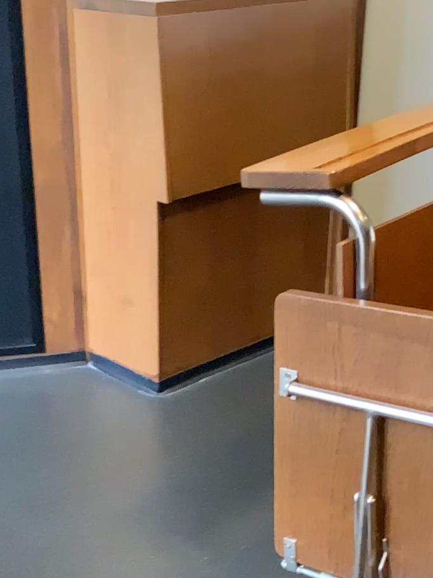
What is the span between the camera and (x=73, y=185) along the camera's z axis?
7.91ft

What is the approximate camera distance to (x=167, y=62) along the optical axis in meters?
2.19

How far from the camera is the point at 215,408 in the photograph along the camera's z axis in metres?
2.36

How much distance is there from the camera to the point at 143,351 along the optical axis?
2.43 metres

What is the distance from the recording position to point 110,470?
2094 mm

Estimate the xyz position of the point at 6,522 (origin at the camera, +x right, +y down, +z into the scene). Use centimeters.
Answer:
(-40, 45, 190)

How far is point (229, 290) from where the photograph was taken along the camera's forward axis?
2.55 m

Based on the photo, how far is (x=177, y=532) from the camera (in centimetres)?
188

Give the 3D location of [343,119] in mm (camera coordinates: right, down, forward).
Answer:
(326, -437, 2692)

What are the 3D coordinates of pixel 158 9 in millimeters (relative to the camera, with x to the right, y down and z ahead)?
(-124, -585, 2189)

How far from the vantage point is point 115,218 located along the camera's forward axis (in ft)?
7.85

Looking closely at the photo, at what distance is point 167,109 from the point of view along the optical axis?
2.22 meters
